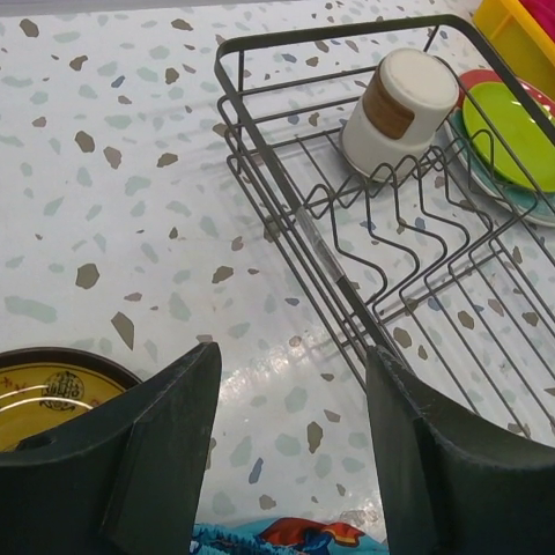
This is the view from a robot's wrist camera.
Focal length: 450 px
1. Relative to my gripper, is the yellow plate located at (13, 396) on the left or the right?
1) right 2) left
2
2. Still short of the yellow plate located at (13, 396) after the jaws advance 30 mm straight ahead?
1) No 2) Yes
2
